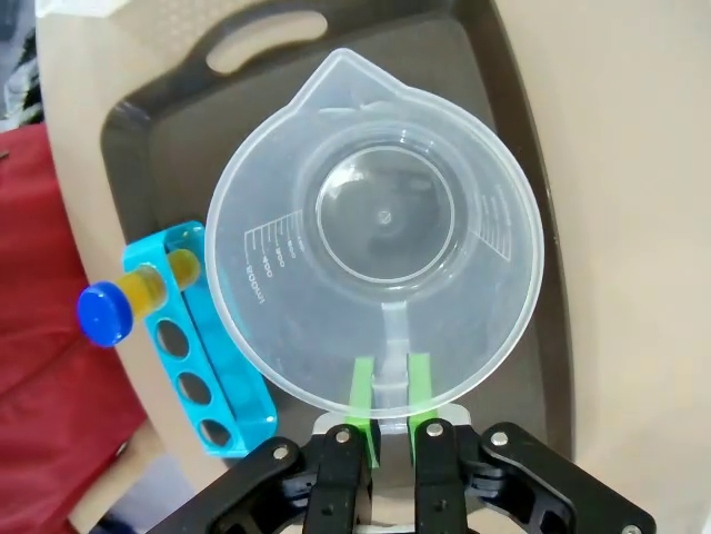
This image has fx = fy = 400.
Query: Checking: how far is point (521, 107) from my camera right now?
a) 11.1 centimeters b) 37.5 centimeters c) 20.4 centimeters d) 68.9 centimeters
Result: c) 20.4 centimeters
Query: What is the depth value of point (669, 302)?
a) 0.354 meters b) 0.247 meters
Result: b) 0.247 meters
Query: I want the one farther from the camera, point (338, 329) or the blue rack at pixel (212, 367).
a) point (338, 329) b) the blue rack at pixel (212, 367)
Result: b) the blue rack at pixel (212, 367)
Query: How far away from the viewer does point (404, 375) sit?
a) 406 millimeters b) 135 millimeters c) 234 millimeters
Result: b) 135 millimeters
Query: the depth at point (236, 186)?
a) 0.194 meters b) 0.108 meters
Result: b) 0.108 meters
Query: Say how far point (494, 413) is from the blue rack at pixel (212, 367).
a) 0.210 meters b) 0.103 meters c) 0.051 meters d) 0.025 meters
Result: a) 0.210 meters
